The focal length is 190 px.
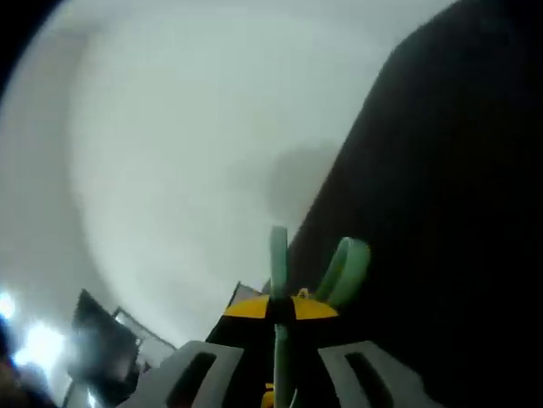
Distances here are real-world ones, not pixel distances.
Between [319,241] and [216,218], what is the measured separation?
0.42 m

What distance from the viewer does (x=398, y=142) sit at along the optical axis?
0.536ft

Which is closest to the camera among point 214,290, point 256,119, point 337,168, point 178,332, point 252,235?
point 337,168

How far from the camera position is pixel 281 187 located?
54.1 centimetres

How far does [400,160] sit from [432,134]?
46mm

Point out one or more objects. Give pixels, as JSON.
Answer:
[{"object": "thin green broom handle", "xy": [277, 253]}]

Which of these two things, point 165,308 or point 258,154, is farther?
point 165,308

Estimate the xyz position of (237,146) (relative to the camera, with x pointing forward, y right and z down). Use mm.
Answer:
(513, -94, -161)

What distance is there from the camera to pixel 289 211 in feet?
1.87

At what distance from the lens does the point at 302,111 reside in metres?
0.44

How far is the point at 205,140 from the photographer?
52.2cm

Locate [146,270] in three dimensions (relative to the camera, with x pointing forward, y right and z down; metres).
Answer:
(0.905, -0.735, 0.384)

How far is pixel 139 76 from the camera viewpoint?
451mm

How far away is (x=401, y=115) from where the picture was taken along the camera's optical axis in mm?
171

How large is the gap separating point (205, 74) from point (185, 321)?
145.1 cm

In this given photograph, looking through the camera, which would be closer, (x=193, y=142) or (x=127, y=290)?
(x=193, y=142)

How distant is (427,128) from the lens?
114mm

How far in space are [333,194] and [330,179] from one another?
0.304ft
